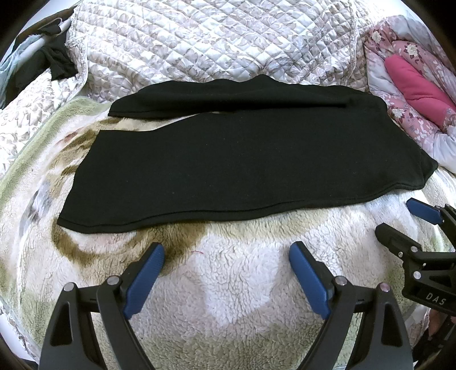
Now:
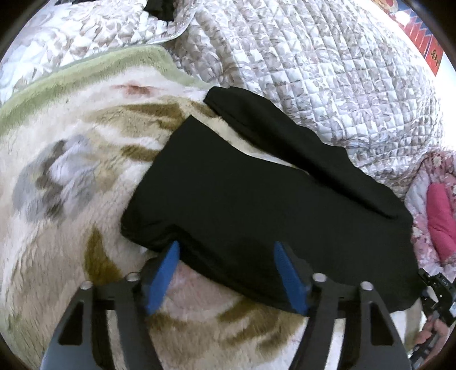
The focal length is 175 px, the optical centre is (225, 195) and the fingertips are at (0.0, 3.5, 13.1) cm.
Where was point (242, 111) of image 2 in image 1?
[137, 104]
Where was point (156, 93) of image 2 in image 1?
[80, 131]
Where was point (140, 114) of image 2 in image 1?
[69, 149]
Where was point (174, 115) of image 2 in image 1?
[90, 137]
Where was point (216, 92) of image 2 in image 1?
[114, 104]
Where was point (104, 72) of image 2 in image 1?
[46, 139]
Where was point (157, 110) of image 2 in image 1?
[78, 141]
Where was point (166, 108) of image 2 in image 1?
[84, 136]
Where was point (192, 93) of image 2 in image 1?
[100, 116]
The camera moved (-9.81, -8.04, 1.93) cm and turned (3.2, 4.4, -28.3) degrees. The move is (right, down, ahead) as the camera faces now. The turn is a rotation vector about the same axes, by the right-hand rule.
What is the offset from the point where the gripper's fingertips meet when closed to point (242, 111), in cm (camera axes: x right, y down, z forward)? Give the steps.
Match in image 1: (137, 104)
Lens distortion: too large to triangulate
Depth by eye ≈ 21.1 cm
Right of the camera ≈ 2.2 cm
Down from the camera ≈ -11.0 cm
Offset = (right, down, depth) - fingertips = (2.2, -11.0, 21.1) - (0.0, 3.5, 13.1) = (2.2, -14.5, 8.0) cm
Is that point where the fingertips would close? no
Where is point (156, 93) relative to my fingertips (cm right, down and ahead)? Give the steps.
Match in image 1: (80, 131)
Lens distortion: too large to triangulate
Depth by eye ≈ 18.0 cm
Right of the camera ≈ -8.7 cm
Down from the camera ≈ -12.8 cm
Offset = (right, down, depth) - fingertips = (-8.7, -12.8, 18.0) - (0.0, 3.5, 13.1) = (-8.7, -16.3, 4.9) cm
Is that point where the fingertips would close? no
